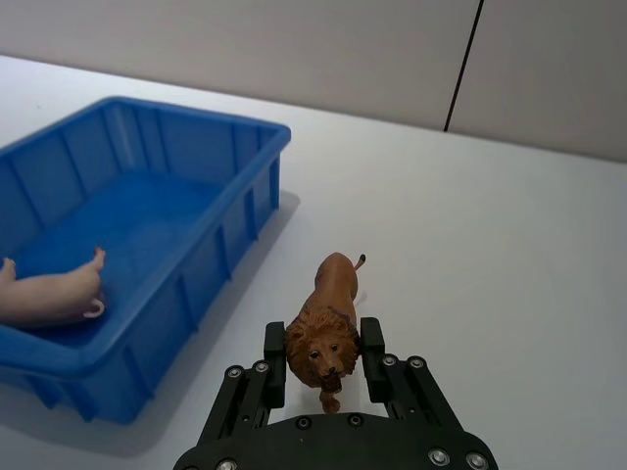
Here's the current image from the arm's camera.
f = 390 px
Measured from the camera, the farther of the lion at (330, 295) and point (76, 214) is point (76, 214).
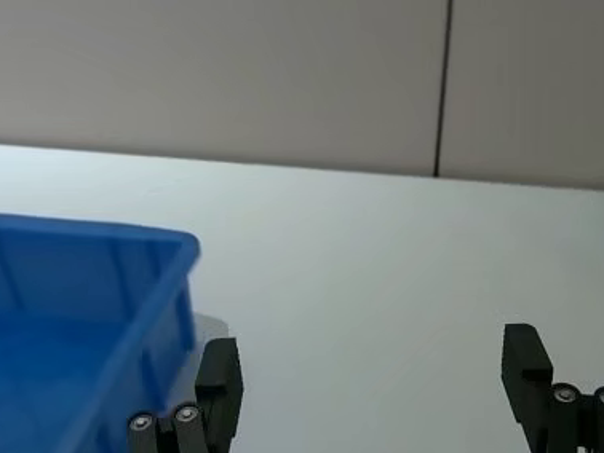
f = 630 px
Measured from the camera, the farther of point (109, 235) and point (186, 136) is point (186, 136).
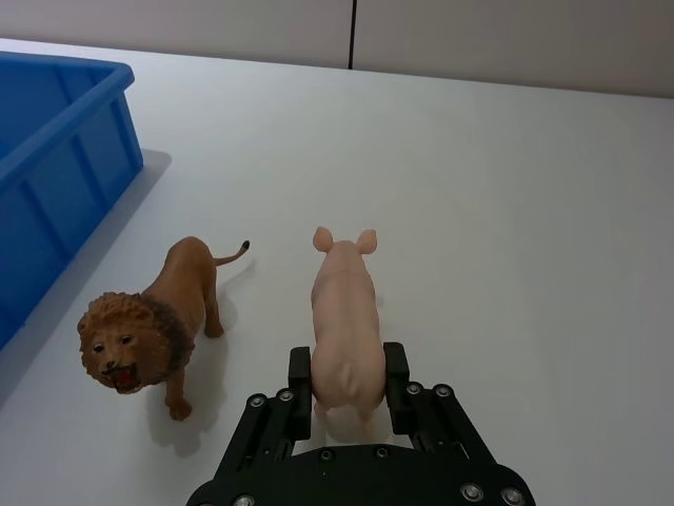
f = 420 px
Measured from the camera, the farther of point (312, 484) and the pink pig at (342, 317) is the pink pig at (342, 317).
